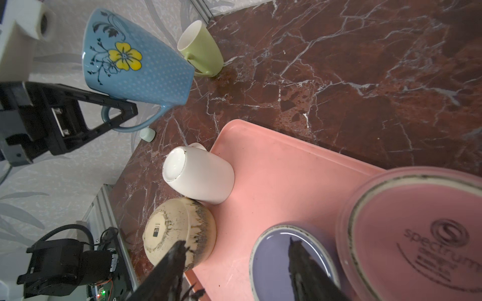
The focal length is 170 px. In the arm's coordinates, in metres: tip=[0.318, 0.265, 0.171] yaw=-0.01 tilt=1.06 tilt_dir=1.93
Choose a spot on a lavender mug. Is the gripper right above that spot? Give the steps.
Lavender mug: at (271, 257)
Spot straight below the gripper: (281, 248)
Gap right in the picture ≈ -0.011 m
Gap up in the picture ≈ -0.006 m
Picture right, in the arm's axes = (cos(yaw), sin(yaw)) = (cos(-0.01), sin(-0.01)) = (1.000, -0.010)
Picture up, in the arm's axes = (-sin(yaw), cos(yaw)) = (0.010, 1.000)
Move = gap right × picture right + gap up × picture up = -0.011 × (1.000, -0.010) + (-0.006) × (0.010, 1.000) = (-0.011, -0.006) m
Goal = tip + move = (0.318, 0.265) + (-0.011, -0.006) = (0.307, 0.259) m
Length of the move = √((-0.011)² + (-0.006)²) = 0.013 m
Lined up (within 0.02 m)? 0.013 < 0.02, so yes
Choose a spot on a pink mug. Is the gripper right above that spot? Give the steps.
Pink mug: at (417, 234)
Spot straight below the gripper: (281, 248)
Gap right in the picture ≈ 0.085 m
Gap up in the picture ≈ 0.007 m
Picture right, in the arm's axes = (cos(yaw), sin(yaw)) = (cos(-0.01), sin(-0.01)) = (1.000, -0.010)
Picture up, in the arm's axes = (-sin(yaw), cos(yaw)) = (0.010, 1.000)
Move = gap right × picture right + gap up × picture up = 0.085 × (1.000, -0.010) + 0.007 × (0.010, 1.000) = (0.085, 0.006) m
Goal = tip + move = (0.318, 0.265) + (0.085, 0.006) = (0.403, 0.271) m
Length of the move = √(0.085² + 0.006²) = 0.085 m
Lined up (within 0.02 m)? 0.085 ≥ 0.02, so no
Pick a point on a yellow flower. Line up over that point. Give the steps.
Yellow flower: at (125, 56)
Spot straight below the gripper: (281, 248)
Gap right in the picture ≈ -0.096 m
Gap up in the picture ≈ 0.160 m
Picture right, in the arm's axes = (cos(yaw), sin(yaw)) = (cos(-0.01), sin(-0.01)) = (1.000, -0.010)
Picture up, in the arm's axes = (-sin(yaw), cos(yaw)) = (0.010, 1.000)
Move = gap right × picture right + gap up × picture up = -0.096 × (1.000, -0.010) + 0.160 × (0.010, 1.000) = (-0.094, 0.161) m
Goal = tip + move = (0.318, 0.265) + (-0.094, 0.161) = (0.224, 0.426) m
Length of the move = √((-0.094)² + 0.161²) = 0.186 m
Lined up before moving (within 0.02 m)? 0.186 ≥ 0.02, so no
